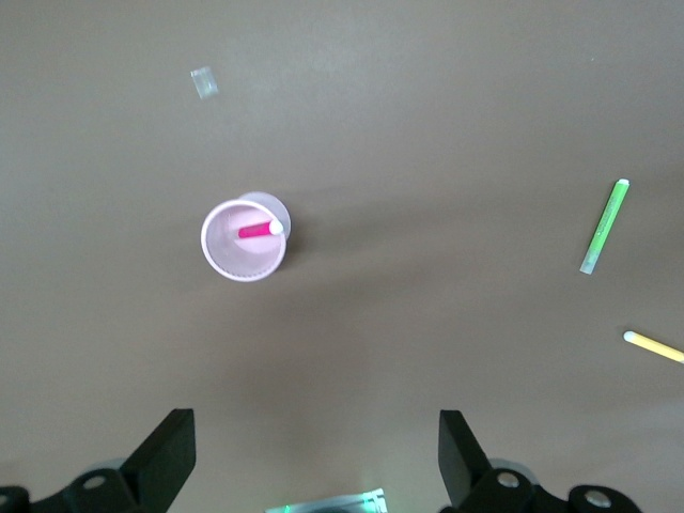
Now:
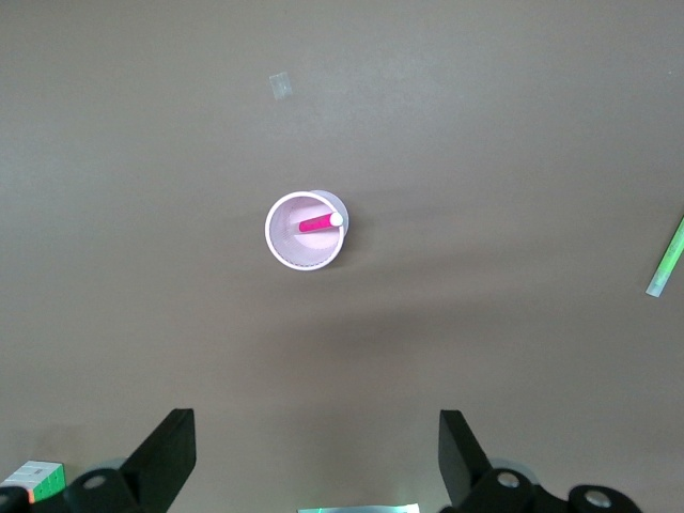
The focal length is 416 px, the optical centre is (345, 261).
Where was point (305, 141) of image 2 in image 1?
[237, 142]
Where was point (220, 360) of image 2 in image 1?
[170, 375]
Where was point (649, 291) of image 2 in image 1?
[582, 269]
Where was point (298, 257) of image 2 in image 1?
[241, 267]
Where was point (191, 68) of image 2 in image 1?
[101, 66]
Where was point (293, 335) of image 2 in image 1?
[244, 341]
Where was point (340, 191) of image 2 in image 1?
[279, 192]
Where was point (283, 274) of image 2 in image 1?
[227, 285]
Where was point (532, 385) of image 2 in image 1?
[482, 366]
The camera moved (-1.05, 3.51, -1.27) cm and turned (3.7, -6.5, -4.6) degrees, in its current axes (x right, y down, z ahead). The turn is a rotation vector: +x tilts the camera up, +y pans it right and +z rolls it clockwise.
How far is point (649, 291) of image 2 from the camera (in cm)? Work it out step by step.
In image 1: (582, 269)
Lens distortion: small
Without the rotation = (582, 269) rotated by (-3.7, 6.5, 4.6) degrees = (648, 320)
Shift in y = 320 - 291 = 29 px
Pixels from centre = 320 - 261 = 59 px
Depth = (focal length · move down - pixels from centre · move ahead) / shift = (416 · 3.51 - 59 · (-1.27)) / 29 = (1460.16 - (-74.93)) / 29 = 1535.09 / 29 = 52.9 cm
